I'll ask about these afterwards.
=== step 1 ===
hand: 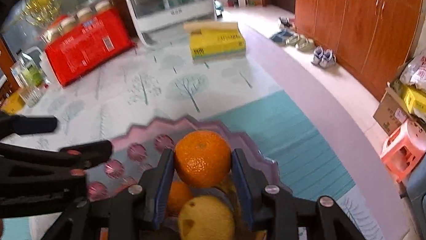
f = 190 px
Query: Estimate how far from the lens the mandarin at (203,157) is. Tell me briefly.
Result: Approximately 104 mm.
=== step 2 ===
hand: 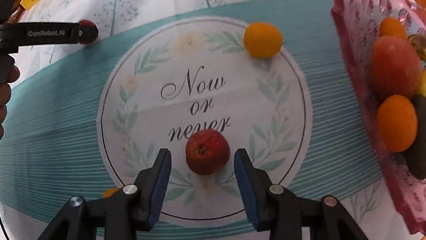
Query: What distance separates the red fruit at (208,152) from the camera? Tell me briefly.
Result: Approximately 121 mm.
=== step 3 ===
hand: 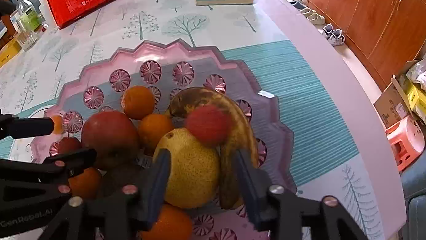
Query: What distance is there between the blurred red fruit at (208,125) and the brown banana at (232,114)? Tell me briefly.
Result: About 24 mm.
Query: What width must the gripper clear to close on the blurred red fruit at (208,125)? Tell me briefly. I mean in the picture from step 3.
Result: Maybe 36 mm.
